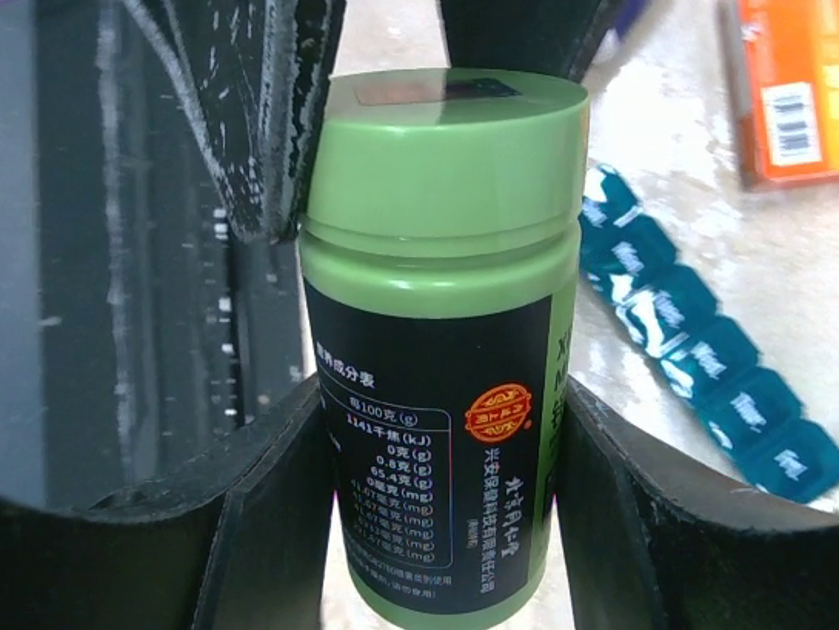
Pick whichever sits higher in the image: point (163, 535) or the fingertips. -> The fingertips.
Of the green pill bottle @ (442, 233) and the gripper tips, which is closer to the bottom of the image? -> The gripper tips.
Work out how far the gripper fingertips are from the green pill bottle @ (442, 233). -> 7.1 centimetres.
